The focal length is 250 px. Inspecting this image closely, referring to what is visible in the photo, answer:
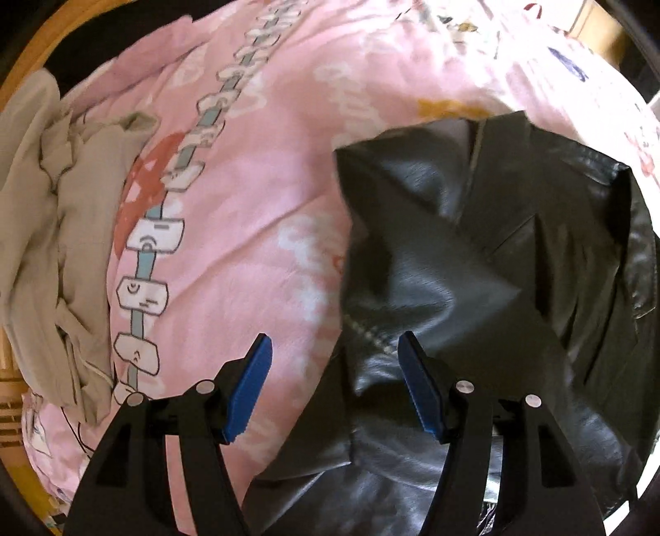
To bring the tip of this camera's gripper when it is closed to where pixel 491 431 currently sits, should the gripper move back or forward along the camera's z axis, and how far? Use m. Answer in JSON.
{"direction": "back", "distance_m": 0.080}

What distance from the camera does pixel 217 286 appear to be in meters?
0.204

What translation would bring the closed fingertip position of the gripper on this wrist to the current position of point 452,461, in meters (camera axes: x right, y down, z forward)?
(0.030, 0.011, -0.085)

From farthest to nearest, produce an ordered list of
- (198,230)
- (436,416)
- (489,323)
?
(198,230)
(489,323)
(436,416)

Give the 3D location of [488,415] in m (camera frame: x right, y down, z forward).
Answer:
(0.046, 0.041, 0.056)

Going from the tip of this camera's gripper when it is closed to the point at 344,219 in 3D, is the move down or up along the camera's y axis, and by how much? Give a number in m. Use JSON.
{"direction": "up", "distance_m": 0.081}

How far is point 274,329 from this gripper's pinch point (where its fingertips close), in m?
0.079

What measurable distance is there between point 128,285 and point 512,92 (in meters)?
0.572

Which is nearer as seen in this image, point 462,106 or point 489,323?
point 489,323

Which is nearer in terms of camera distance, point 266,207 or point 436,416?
point 436,416

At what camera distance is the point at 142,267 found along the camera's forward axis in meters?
0.207

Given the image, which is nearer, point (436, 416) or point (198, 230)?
point (436, 416)

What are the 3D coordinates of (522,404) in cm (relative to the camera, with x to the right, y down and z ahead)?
(6.3, 4.3, 5.8)

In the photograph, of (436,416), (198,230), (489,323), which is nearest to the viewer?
(436,416)

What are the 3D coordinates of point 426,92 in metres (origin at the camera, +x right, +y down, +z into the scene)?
(0.120, -0.232, 0.244)

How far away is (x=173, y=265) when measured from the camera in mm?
207

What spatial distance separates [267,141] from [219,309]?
0.168m

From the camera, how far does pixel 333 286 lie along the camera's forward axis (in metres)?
0.197

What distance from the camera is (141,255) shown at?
20.9 centimetres

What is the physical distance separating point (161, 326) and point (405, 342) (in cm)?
21.5

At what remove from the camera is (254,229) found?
0.207 m

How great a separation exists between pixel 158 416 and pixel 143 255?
213 mm

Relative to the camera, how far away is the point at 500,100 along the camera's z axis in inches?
9.27

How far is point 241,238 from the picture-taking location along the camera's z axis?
0.208m

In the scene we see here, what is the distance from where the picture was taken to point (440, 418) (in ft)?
0.209

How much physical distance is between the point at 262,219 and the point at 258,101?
0.165 m
